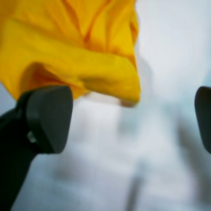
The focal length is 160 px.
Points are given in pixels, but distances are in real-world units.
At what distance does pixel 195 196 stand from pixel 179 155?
4.3 cm

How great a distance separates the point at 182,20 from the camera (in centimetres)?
18.1

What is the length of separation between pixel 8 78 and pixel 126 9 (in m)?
0.157

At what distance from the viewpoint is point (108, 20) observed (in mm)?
204

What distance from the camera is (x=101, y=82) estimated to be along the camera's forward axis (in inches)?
6.07

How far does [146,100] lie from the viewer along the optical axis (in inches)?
7.58

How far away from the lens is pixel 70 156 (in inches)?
9.64

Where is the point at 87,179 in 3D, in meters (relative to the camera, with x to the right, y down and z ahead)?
(-0.024, 0.100, 0.224)

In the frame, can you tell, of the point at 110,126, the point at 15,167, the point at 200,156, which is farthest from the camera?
the point at 110,126

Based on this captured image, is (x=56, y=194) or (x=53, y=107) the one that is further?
(x=56, y=194)

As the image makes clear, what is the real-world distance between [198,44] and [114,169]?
0.180m

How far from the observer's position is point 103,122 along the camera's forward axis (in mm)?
222

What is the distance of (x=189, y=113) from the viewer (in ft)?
0.540

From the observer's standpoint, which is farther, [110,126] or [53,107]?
[110,126]

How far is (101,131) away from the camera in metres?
0.222

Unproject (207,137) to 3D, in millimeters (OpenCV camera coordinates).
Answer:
(51, 16, 73)

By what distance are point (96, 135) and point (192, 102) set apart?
131mm
